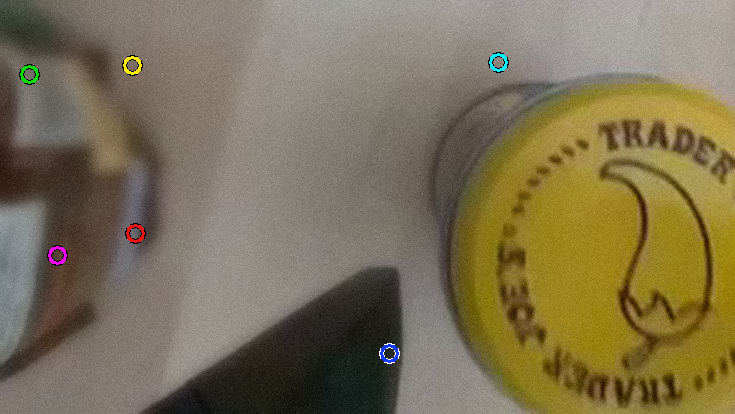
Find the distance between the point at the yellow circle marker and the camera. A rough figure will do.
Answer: 9in
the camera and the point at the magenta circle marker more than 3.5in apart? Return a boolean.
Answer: True
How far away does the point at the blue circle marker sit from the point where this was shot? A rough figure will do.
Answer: 4in
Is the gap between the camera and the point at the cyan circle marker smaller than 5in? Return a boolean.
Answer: False
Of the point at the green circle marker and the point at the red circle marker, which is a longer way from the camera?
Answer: The point at the red circle marker
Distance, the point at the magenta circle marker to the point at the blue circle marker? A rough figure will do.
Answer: 4in
